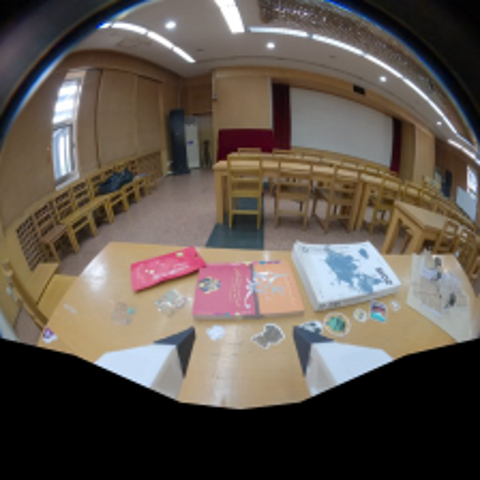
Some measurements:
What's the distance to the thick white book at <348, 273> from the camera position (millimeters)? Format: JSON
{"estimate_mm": 428}

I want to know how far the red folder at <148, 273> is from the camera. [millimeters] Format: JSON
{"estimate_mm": 464}

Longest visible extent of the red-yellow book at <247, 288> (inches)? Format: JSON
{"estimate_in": 9.3}

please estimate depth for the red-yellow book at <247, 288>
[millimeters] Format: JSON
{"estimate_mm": 425}

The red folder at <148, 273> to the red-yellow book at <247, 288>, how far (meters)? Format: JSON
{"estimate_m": 0.269}

